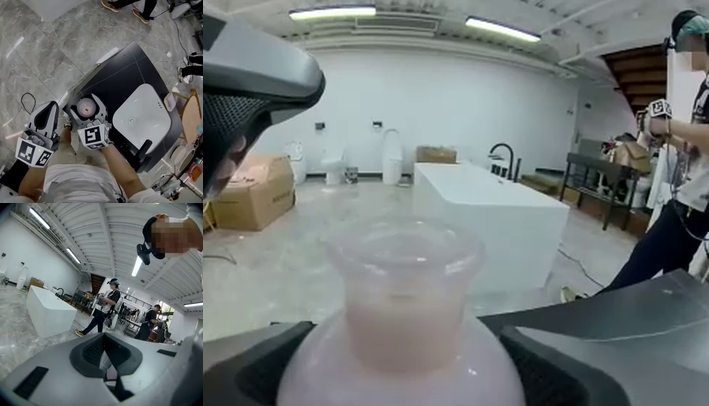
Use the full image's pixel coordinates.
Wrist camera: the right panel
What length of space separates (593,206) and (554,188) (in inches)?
35.17

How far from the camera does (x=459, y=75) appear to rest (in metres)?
3.894

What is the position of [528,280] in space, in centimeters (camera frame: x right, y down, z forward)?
(48.1, 48.2, 135.6)

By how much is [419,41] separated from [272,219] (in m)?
3.514

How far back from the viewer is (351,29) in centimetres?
280.5

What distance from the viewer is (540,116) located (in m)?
4.544

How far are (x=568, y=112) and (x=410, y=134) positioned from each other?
138.89 inches

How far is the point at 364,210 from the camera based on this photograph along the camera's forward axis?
2372 mm

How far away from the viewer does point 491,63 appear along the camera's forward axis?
398.4 cm

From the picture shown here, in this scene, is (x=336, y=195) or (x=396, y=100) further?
(x=396, y=100)

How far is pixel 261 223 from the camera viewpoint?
156.5 centimetres

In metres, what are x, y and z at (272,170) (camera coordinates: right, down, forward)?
(-1.868, -0.387, 1.738)

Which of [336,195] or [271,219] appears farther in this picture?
[336,195]

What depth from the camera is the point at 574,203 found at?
3.580 metres

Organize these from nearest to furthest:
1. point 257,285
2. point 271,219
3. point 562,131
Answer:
point 257,285
point 271,219
point 562,131

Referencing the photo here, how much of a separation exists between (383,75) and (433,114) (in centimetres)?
117.2

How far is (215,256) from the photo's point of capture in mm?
1040
